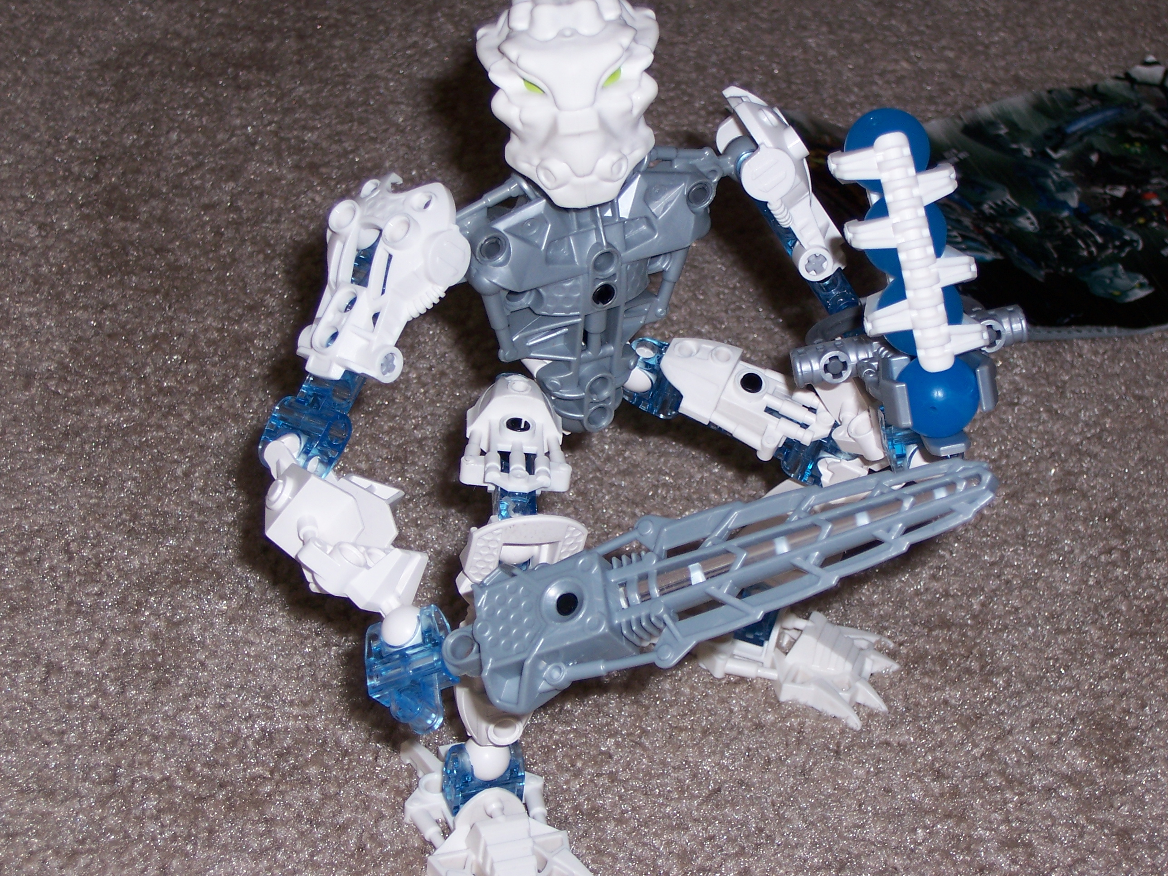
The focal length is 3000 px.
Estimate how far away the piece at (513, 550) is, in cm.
61.4
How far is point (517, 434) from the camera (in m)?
0.61
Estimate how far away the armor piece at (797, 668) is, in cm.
65.5
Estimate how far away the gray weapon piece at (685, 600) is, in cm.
59.2
